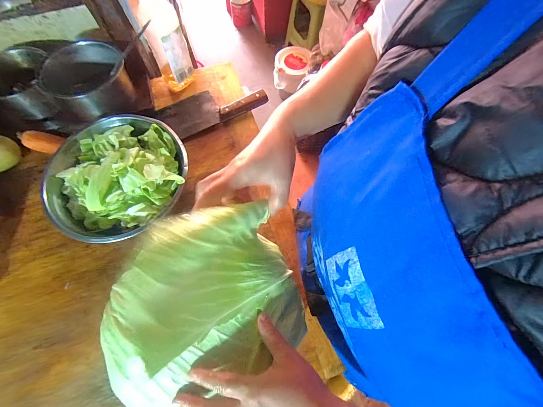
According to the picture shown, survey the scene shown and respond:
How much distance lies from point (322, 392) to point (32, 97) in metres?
0.683

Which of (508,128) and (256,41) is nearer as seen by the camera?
(508,128)

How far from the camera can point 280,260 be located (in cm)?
36.0

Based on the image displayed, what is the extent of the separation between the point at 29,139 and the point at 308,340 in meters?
0.632

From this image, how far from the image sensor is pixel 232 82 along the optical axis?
1.981ft

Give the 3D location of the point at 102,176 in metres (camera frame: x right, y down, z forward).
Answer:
(-0.273, -0.043, 0.406)

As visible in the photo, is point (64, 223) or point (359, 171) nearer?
point (359, 171)

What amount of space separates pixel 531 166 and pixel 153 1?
0.574m

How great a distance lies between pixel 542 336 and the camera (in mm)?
112

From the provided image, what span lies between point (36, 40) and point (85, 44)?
5.13 inches

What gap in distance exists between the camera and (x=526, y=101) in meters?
0.115

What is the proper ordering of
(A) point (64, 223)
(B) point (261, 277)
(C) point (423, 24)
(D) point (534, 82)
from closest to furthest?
(D) point (534, 82) → (C) point (423, 24) → (B) point (261, 277) → (A) point (64, 223)

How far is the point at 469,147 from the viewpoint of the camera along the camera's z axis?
0.139 m

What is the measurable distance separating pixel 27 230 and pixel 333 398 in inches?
22.20

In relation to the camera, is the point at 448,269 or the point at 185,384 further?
the point at 185,384

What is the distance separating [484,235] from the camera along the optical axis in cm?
12.9

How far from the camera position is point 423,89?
16.1 cm

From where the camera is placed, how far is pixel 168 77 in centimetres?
57.1

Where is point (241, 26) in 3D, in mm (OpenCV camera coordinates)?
(-204, -1214, 1717)

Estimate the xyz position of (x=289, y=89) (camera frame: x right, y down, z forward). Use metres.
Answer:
(0.109, -0.680, 1.503)

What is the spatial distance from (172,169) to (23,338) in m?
0.351

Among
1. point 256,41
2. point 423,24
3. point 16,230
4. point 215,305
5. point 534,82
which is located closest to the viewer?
point 534,82

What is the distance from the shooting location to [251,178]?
29.4 cm
